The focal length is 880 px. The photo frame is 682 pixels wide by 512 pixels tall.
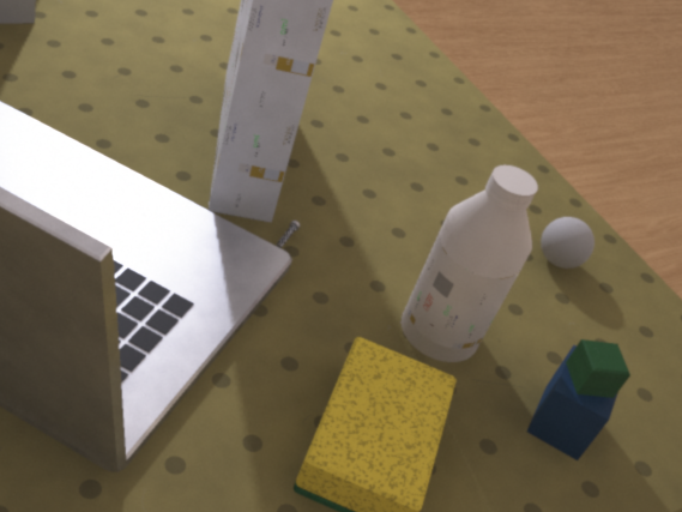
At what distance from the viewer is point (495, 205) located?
1.843 feet

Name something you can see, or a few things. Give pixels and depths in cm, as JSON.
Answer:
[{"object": "laptop", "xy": [12, 259], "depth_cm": 36.5}, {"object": "bottle", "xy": [471, 267], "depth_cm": 57.4}, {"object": "sponge", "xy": [378, 438], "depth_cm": 52.3}, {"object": "ball", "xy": [567, 242], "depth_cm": 71.9}]

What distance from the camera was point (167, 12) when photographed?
0.889 metres

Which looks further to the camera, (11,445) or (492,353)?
(492,353)

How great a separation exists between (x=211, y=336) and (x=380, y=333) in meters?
0.128

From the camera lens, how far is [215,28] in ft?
2.923

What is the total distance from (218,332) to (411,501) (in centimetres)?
17.0

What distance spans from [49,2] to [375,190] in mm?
375

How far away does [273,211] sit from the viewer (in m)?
0.685

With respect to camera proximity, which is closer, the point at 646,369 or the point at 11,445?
the point at 11,445

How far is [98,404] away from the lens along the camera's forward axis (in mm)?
433

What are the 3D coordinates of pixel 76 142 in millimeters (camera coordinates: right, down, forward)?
(-208, -89, 684)

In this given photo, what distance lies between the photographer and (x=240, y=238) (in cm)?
65.3

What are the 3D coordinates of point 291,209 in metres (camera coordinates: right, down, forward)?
(-0.040, -0.038, 0.712)

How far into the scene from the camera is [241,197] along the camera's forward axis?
2.213 ft

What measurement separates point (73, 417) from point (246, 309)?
0.543 feet

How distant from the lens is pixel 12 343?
43.1 cm
